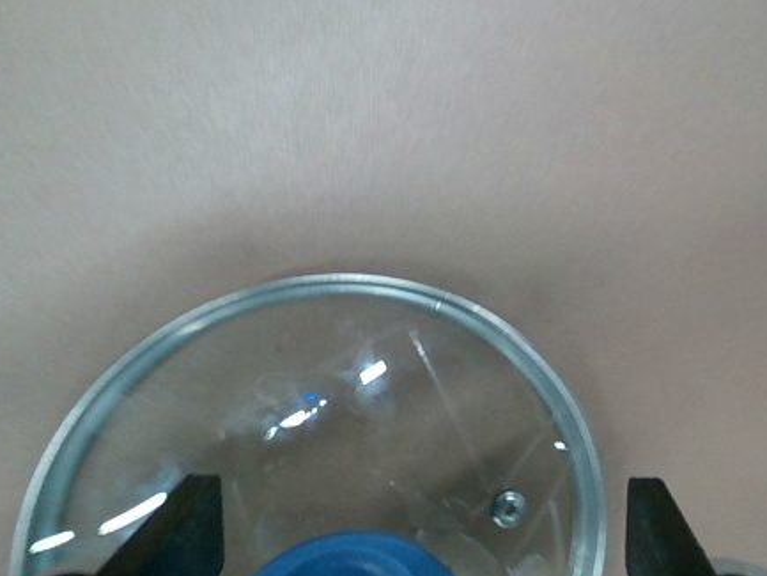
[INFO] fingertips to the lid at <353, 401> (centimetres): 4.7
